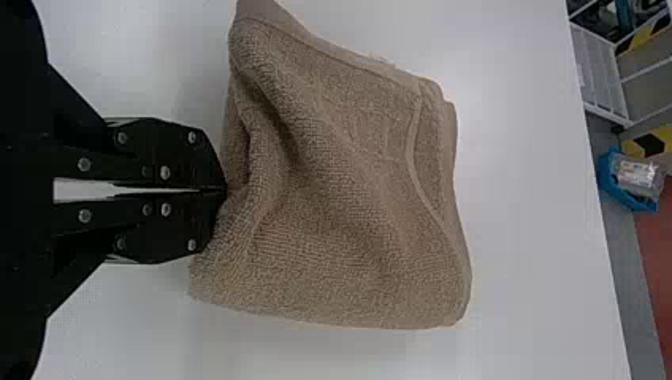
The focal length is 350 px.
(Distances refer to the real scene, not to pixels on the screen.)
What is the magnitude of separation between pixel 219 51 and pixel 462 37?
25.9 centimetres

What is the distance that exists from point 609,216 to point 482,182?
5.924 feet

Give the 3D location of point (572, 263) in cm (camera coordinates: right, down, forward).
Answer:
(22.5, 7.3, 33.1)

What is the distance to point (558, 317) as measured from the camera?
1.000 ft

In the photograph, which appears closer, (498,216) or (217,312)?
(217,312)

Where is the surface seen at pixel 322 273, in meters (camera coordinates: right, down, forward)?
(-0.010, 0.046, 0.187)

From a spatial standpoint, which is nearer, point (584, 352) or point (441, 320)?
point (441, 320)

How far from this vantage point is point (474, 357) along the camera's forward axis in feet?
0.86

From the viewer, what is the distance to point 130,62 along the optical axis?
23.6 centimetres

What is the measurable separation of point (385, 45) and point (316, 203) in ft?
0.68

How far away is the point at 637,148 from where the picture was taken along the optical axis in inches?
71.21

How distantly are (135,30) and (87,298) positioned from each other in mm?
183

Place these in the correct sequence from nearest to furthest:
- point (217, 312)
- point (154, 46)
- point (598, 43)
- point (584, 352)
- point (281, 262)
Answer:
1. point (281, 262)
2. point (217, 312)
3. point (154, 46)
4. point (584, 352)
5. point (598, 43)

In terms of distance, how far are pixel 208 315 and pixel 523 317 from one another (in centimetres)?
25.3

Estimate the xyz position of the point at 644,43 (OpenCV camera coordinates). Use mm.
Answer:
(1669, -800, 1883)

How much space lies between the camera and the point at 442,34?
1.199 feet

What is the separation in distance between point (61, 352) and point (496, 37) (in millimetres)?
473

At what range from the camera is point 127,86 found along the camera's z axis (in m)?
0.23

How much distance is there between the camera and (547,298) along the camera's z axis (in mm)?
307

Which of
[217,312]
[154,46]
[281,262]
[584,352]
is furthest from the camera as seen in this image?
[584,352]

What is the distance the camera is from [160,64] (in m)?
0.24

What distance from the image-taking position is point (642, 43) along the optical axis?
1.89m

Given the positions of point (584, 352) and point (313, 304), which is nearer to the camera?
point (313, 304)
